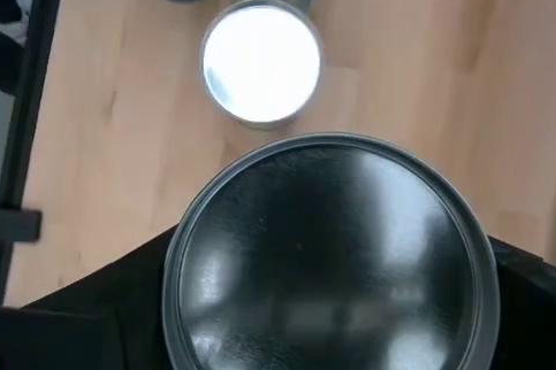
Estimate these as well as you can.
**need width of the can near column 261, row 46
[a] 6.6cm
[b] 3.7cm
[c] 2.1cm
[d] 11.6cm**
[a]

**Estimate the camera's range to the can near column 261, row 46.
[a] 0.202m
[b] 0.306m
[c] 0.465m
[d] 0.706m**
[a]

